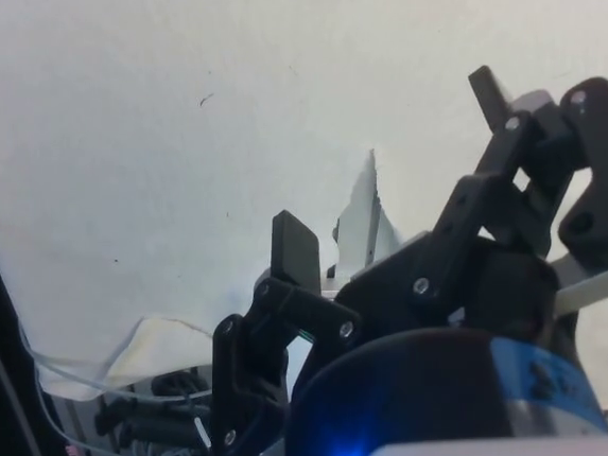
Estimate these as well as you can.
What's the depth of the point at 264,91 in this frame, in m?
0.551
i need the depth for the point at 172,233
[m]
0.649
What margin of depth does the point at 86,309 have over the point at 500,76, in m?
0.162
